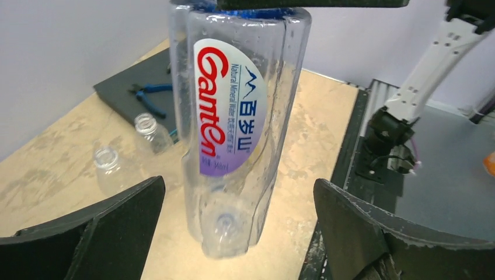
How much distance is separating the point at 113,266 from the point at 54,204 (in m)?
0.562

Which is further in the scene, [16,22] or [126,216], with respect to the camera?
[16,22]

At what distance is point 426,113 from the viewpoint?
75.0 centimetres

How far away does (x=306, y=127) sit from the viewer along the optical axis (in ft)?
2.287

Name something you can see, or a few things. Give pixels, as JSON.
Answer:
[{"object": "clear bottle", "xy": [233, 117]}]

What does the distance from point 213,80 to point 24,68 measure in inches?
27.19

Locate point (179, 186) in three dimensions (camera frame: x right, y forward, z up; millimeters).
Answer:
(-158, 562, -101)

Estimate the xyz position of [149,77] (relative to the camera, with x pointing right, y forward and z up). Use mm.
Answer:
(-287, 714, 182)

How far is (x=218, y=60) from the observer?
0.084m

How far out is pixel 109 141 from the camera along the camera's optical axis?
626 millimetres

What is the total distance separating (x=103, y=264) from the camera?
86 millimetres

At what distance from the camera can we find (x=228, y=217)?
0.138 metres

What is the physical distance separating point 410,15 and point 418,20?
0.024 meters

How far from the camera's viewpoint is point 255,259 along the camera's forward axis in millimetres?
478

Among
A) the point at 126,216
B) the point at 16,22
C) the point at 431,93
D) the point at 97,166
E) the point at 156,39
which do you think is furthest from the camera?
the point at 156,39

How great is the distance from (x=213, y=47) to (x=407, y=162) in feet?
2.230

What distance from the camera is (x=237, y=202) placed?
13.1 cm

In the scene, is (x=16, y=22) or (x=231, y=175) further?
(x=16, y=22)
